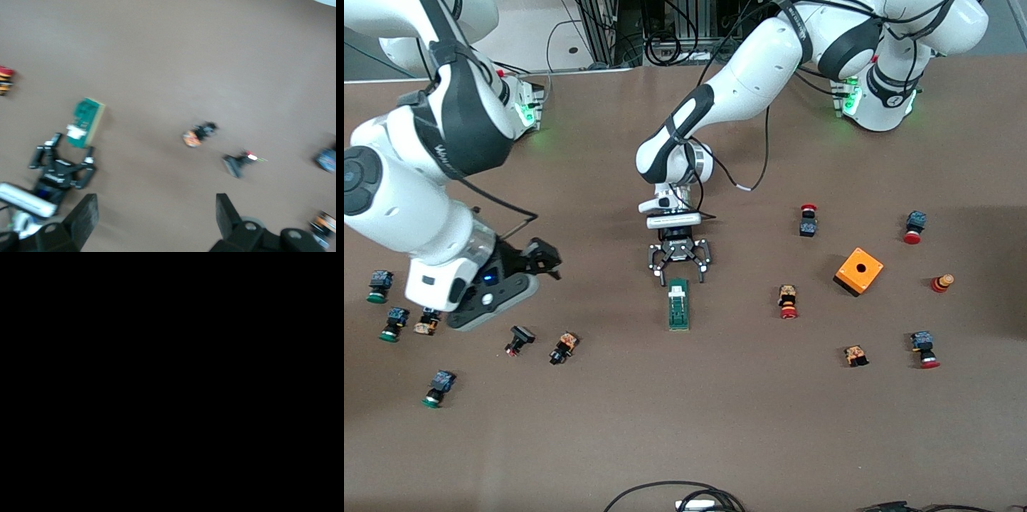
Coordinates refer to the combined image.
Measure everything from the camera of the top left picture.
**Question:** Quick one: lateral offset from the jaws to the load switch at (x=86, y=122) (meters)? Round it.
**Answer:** I'd say 0.18 meters left.

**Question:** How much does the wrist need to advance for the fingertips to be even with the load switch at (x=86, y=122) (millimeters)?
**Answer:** 326 millimeters more.

